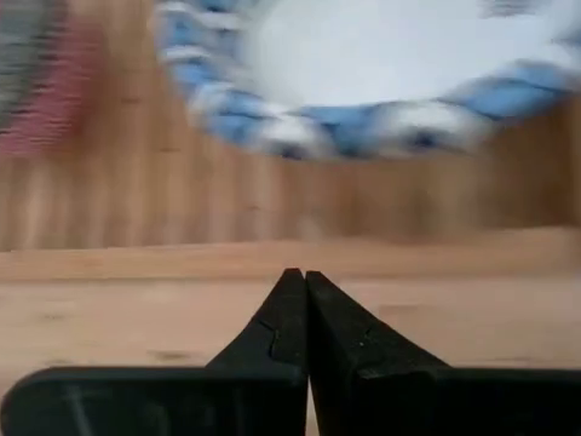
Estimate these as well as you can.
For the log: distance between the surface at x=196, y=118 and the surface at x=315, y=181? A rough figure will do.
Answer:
About 8 cm
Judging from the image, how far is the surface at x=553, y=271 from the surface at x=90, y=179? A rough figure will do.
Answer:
About 26 cm
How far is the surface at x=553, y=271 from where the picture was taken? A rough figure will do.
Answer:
About 17 cm
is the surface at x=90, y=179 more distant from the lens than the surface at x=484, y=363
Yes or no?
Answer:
Yes
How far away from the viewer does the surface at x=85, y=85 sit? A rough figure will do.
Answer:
About 22 cm
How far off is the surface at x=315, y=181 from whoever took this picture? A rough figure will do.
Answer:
About 21 cm
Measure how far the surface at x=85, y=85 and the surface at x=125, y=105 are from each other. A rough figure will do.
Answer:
About 3 cm
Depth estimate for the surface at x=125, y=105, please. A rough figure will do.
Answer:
About 25 cm
